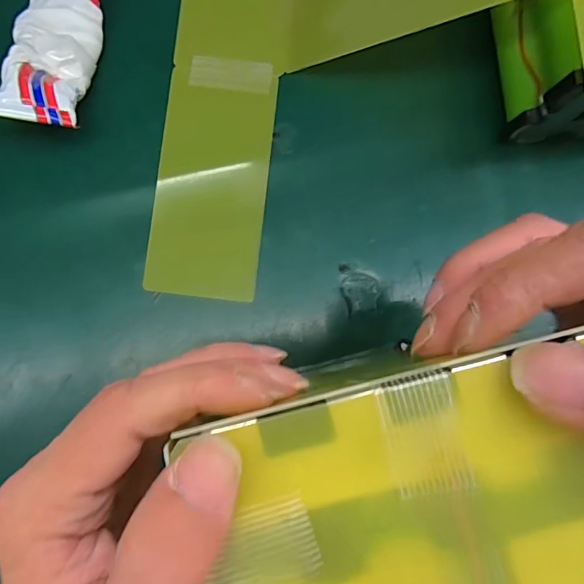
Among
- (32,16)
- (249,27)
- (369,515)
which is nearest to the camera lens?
(369,515)

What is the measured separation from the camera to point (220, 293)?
0.884ft

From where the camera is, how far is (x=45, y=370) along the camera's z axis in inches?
9.77

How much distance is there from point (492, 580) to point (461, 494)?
22mm

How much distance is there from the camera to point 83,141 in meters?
0.275

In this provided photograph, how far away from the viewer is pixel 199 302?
0.876ft

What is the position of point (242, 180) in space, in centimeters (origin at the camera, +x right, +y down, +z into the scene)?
(-3.3, -6.7, 28.3)

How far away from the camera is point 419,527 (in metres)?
0.125

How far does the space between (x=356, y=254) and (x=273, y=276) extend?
0.051 m

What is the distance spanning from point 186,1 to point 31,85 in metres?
0.117

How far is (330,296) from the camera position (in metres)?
0.282

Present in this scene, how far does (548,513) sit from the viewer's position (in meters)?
0.129

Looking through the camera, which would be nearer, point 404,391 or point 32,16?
point 404,391

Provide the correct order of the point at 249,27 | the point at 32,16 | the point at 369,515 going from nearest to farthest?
the point at 369,515 → the point at 32,16 → the point at 249,27

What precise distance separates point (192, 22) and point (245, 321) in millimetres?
193

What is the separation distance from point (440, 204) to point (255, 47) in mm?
149

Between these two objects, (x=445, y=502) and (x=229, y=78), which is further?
(x=229, y=78)

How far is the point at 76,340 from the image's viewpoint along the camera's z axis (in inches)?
9.97

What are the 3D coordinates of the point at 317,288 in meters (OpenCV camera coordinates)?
(0.012, -0.002, 0.282)

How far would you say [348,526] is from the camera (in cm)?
12.2

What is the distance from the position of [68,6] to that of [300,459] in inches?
11.53

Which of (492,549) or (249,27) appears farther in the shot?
(249,27)

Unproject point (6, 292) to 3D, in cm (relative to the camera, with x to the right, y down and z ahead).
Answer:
(-17.3, 0.0, 25.2)
